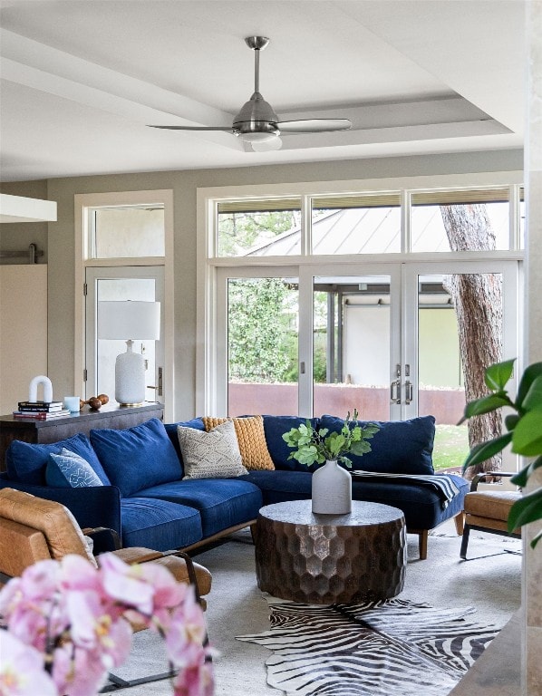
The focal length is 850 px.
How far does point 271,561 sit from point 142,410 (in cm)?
236

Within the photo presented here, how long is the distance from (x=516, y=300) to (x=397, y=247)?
1.08 metres

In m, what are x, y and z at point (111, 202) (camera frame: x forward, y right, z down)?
(8.21, -1.54, -1.40)

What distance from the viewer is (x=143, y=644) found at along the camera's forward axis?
3.83 m

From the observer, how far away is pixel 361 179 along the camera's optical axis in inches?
287

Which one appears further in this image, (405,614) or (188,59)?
(188,59)

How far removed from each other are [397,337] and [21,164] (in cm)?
372

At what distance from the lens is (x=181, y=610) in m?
0.74

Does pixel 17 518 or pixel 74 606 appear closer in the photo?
pixel 74 606

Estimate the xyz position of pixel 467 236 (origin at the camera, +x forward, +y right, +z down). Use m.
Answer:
(7.02, 1.62, -0.91)

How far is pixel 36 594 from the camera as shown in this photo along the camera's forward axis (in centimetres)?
75

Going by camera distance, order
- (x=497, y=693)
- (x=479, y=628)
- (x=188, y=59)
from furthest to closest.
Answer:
(x=188, y=59) → (x=479, y=628) → (x=497, y=693)

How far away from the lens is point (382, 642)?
3863 millimetres

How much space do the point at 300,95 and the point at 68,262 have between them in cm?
329

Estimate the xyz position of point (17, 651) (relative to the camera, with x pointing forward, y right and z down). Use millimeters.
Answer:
(699, -208, 249)

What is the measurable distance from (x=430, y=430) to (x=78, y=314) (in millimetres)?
3907

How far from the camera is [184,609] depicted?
2.43 feet

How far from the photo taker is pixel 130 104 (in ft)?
18.2

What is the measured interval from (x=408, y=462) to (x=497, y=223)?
7.34 feet

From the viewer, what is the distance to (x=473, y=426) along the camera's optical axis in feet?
23.4

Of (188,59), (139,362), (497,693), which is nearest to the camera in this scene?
(497,693)

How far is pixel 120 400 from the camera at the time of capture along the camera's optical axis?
648cm

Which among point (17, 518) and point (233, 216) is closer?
point (17, 518)
